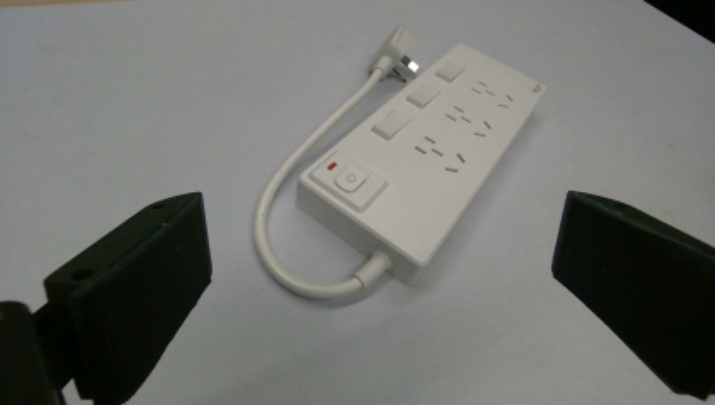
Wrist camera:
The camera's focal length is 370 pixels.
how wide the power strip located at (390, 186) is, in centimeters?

8.4 centimeters

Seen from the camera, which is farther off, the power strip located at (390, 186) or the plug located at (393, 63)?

The plug

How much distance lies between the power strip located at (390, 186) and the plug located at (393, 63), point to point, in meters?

0.133 meters

